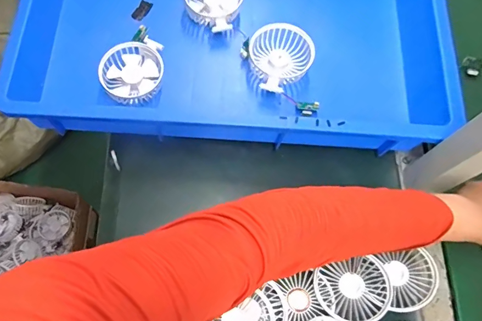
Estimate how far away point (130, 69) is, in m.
0.50
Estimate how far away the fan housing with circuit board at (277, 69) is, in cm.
51.3
